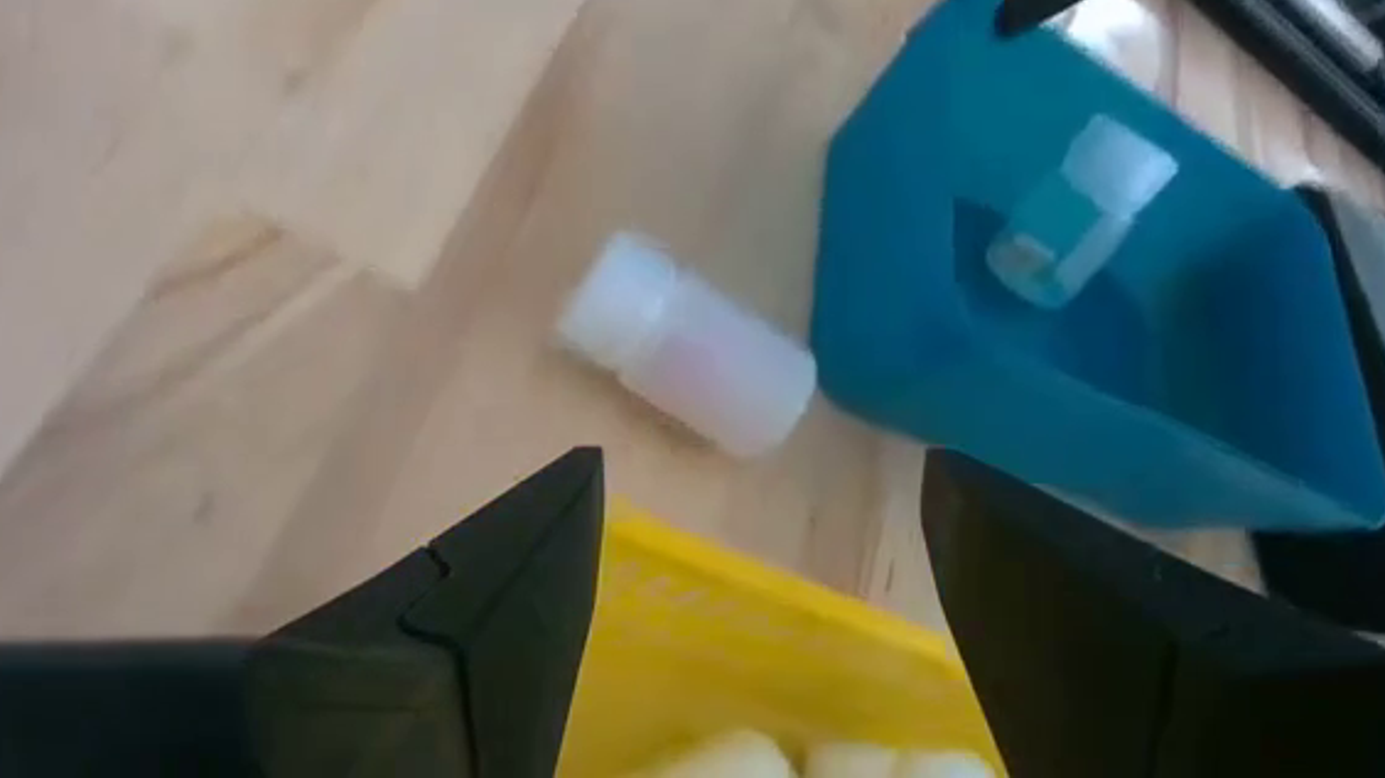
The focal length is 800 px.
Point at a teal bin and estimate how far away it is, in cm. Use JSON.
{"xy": [1081, 337], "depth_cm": 31.0}
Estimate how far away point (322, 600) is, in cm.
15.7
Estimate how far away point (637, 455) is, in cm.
20.1
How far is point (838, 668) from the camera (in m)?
0.163
